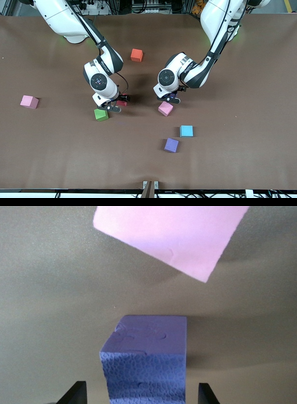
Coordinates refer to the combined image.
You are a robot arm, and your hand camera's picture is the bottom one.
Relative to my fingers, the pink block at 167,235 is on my right.
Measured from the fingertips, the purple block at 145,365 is 5 cm away.
